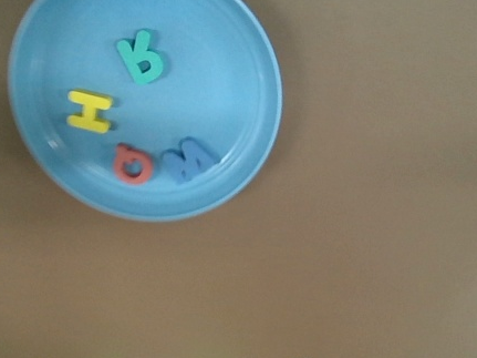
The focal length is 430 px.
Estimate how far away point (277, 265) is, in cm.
42.1
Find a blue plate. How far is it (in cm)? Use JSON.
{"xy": [216, 94], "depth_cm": 32.4}
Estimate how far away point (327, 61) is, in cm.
31.0
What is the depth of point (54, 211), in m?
0.39
